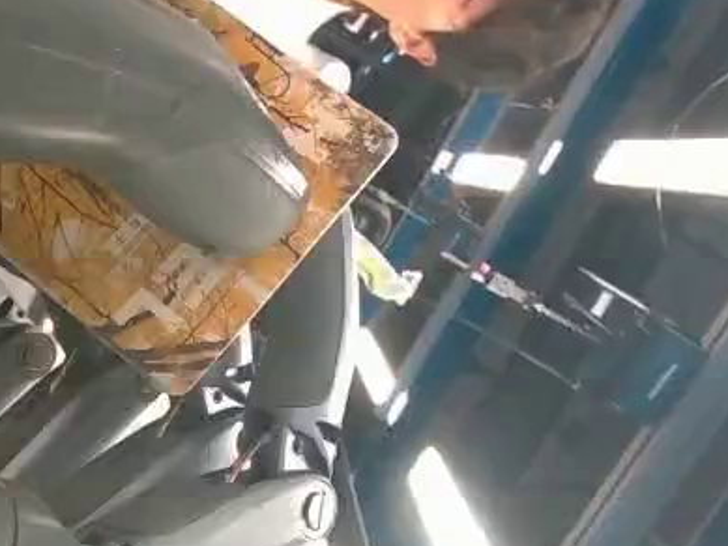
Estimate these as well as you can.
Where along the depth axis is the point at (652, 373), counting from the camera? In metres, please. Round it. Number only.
2.3
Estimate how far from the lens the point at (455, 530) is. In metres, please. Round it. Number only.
3.4
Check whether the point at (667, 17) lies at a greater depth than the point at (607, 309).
Yes.
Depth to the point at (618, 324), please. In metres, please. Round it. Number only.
2.3
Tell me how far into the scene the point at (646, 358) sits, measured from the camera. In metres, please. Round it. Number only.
2.3
